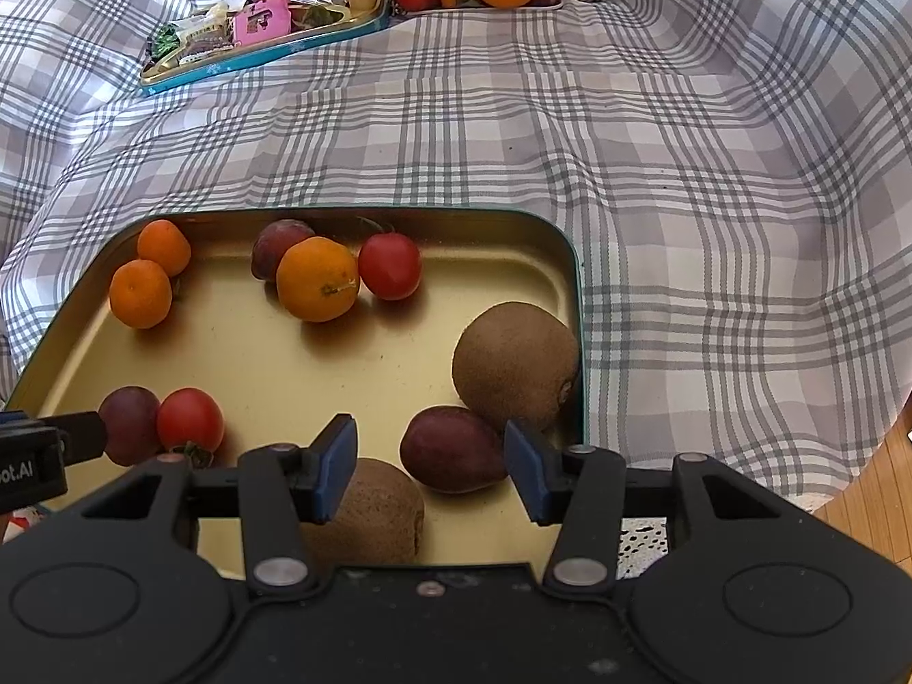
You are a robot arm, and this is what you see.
<question>In terms of distance to the camera, which is greater: the brown fuzzy kiwi seen at (517, 360) or the mandarin seen at (141, 295)? Tell me briefly.</question>
<answer>Looks like the mandarin.</answer>
<question>Quick one: is the brown fuzzy kiwi seen at (517, 360) under 70 mm wide? Reply YES or NO.</question>
<answer>YES</answer>
<question>What's the as-the-crow-flies distance from the mandarin seen at (141, 295) to the brown fuzzy kiwi seen at (517, 360)? Tell me briefly.</question>
<answer>Close to 220 mm.</answer>
